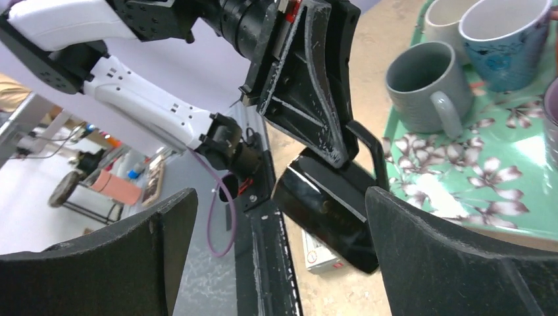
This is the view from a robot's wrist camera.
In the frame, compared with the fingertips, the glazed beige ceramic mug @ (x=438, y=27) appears higher.
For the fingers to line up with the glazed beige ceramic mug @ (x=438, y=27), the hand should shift 21.3cm right.
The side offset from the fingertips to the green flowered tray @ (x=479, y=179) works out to 23.6cm right.
